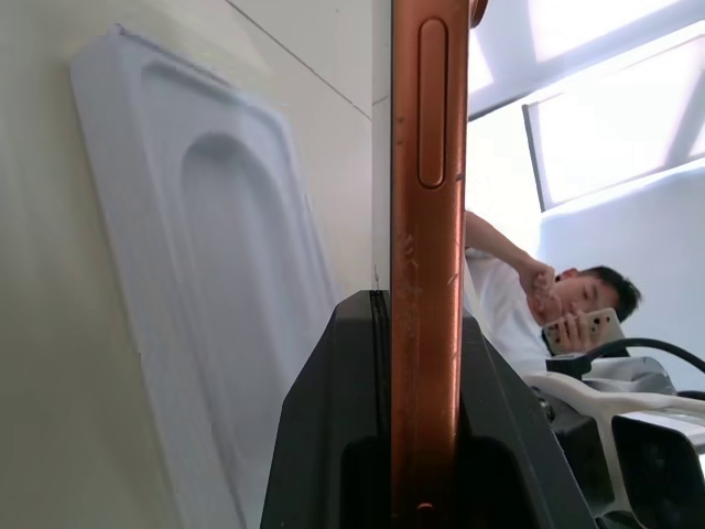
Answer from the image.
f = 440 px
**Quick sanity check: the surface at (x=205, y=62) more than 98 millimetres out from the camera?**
yes

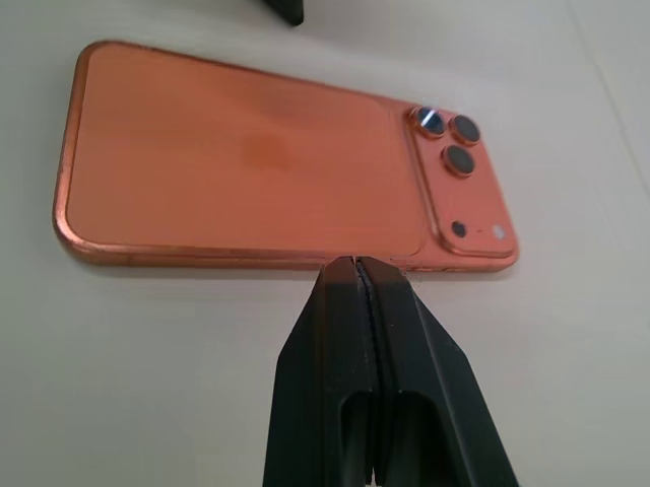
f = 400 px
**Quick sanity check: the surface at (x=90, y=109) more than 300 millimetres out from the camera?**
no

